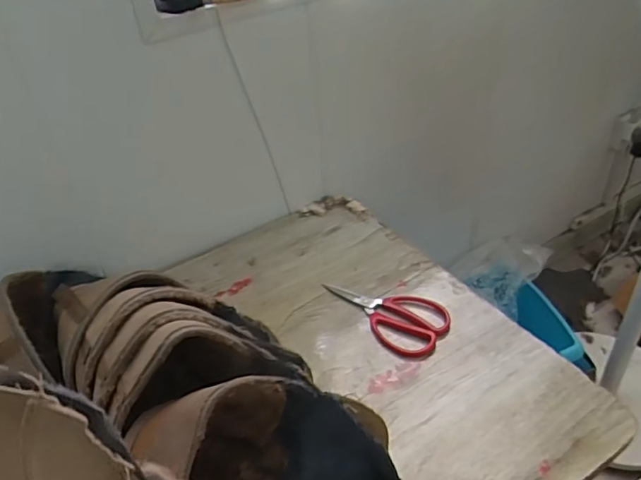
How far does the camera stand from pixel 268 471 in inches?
20.84

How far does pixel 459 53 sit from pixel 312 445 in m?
0.894

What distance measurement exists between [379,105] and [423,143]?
0.176 m

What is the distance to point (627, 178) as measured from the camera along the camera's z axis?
1551mm

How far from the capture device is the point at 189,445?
45.8 cm

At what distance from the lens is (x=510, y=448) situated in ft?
1.871

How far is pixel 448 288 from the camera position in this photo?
0.778m

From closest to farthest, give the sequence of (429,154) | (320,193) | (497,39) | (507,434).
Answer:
(507,434) → (320,193) → (497,39) → (429,154)

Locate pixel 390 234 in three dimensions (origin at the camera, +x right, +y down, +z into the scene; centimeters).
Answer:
(11.7, -0.9, 89.2)

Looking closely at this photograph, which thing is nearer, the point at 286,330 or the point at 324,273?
the point at 286,330

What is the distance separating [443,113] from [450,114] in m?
0.017

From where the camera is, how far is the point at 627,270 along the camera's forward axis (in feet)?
4.838

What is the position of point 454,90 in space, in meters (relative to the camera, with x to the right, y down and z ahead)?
(0.294, -0.328, 1.166)

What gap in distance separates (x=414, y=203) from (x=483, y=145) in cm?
21.1

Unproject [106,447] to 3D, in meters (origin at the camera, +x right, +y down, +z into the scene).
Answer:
(-0.096, 0.093, 0.239)

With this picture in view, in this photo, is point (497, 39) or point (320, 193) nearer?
point (320, 193)

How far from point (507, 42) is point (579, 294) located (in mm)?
743

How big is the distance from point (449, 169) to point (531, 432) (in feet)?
2.500

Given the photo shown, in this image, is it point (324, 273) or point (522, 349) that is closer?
point (522, 349)

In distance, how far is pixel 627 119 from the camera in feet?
4.617

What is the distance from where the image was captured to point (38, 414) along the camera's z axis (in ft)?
0.750

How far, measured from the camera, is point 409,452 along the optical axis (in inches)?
22.74

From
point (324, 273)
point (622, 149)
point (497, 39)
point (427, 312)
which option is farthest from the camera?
point (622, 149)
